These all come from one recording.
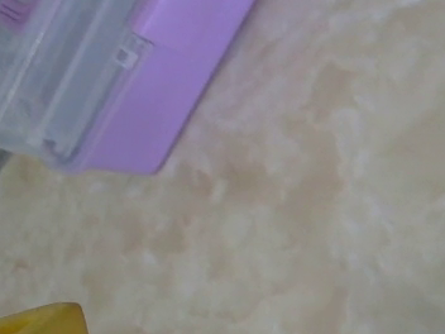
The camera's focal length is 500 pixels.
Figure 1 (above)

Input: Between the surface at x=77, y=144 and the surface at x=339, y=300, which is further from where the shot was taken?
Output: surface at x=77, y=144
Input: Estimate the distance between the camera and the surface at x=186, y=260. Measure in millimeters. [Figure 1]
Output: 357
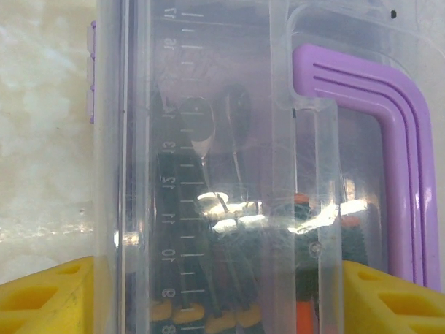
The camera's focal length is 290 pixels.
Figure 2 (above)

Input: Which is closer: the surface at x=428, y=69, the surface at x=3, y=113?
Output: surface at x=3, y=113
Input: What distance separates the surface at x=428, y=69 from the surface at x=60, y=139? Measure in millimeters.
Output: 298
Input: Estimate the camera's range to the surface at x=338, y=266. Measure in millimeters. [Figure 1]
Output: 278
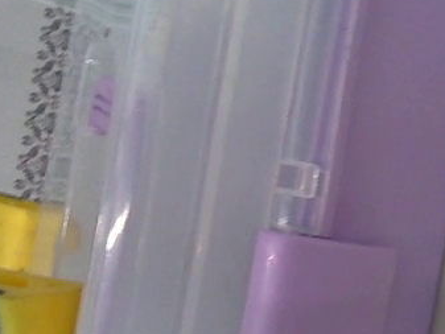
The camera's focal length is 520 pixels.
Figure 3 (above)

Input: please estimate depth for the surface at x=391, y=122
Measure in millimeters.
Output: 167
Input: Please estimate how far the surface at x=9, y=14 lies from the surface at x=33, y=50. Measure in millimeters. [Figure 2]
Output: 27
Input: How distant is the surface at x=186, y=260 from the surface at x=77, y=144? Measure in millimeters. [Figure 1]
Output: 107
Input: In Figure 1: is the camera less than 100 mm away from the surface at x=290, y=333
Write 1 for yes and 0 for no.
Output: 0
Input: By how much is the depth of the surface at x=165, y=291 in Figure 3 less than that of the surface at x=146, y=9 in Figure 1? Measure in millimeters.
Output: 150
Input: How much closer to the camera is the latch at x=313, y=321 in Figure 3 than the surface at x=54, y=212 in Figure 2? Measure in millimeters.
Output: 34
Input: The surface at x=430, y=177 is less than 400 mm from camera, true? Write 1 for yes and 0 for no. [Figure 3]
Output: 1
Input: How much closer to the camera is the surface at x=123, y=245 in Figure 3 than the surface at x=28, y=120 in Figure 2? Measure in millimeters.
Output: 44
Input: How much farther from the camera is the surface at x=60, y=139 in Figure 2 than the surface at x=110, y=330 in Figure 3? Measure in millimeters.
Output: 49
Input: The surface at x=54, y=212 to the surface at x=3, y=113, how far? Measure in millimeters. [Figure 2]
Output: 70
